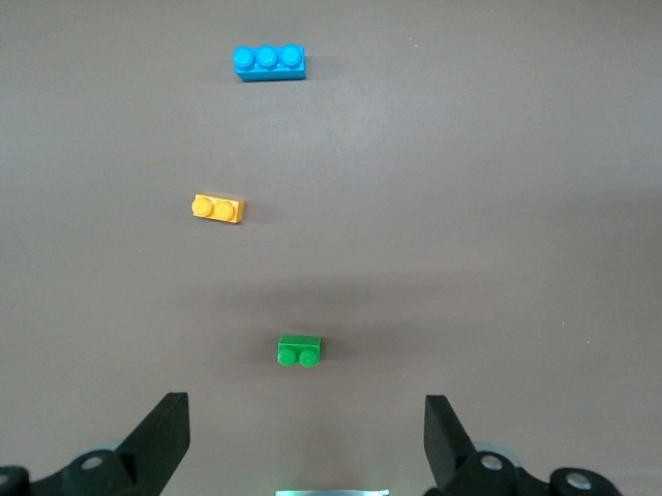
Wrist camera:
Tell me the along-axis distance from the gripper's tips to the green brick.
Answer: about 42.6 cm
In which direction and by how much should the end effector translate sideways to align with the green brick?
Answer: left by 3.8 cm
